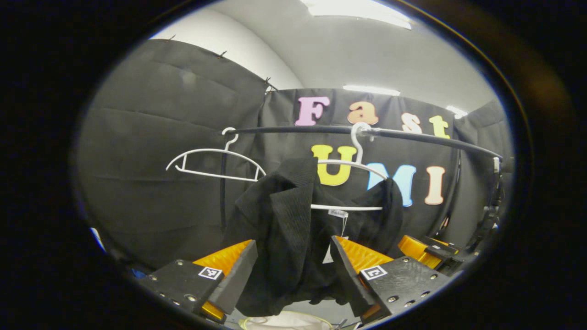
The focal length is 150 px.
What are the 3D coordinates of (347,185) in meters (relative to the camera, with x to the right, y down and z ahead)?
(0.356, 0.138, 0.935)

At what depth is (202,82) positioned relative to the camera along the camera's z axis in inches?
28.58

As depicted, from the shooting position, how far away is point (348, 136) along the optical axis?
923mm

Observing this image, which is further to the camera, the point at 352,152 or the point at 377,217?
the point at 352,152

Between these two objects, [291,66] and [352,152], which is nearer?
[352,152]

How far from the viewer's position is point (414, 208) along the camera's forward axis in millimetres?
707

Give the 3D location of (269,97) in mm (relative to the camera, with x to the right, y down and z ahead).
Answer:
(-237, -745, 1212)

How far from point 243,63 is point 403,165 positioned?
183.8 cm

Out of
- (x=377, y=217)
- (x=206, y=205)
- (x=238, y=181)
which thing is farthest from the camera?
(x=238, y=181)

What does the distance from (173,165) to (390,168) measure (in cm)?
136.0

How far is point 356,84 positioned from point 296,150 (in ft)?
6.89

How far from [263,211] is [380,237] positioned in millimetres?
299

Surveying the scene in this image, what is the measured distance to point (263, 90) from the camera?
4.200ft

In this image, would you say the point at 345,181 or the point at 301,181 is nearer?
the point at 301,181

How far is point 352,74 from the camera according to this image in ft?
5.80

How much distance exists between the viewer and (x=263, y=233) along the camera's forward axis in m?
0.21

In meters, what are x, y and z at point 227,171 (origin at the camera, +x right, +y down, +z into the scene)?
(-0.504, 0.032, 1.011)

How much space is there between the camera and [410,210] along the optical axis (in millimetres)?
720

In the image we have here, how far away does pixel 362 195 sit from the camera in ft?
1.13

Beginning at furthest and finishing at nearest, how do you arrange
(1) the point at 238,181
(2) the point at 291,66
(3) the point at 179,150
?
(2) the point at 291,66 → (1) the point at 238,181 → (3) the point at 179,150

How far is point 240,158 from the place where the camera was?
111.6 cm

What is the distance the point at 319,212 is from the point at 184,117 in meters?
0.98

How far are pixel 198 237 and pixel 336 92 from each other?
1642mm
